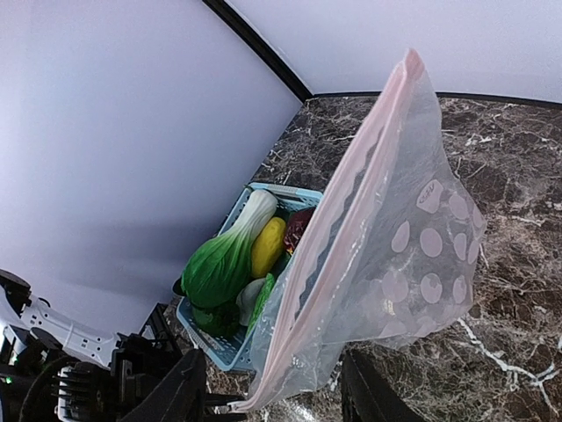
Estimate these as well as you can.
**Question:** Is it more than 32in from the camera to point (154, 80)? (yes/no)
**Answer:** No.

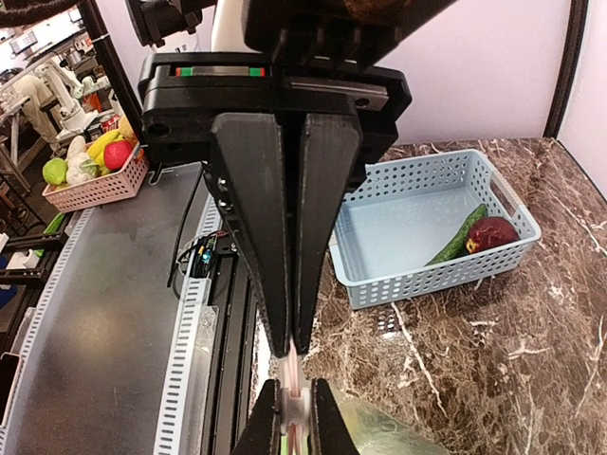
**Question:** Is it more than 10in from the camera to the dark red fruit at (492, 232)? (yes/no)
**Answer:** Yes.

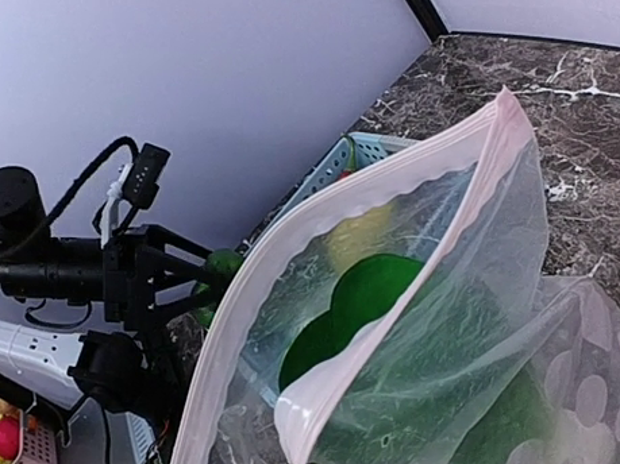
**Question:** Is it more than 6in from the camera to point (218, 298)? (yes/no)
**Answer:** Yes.

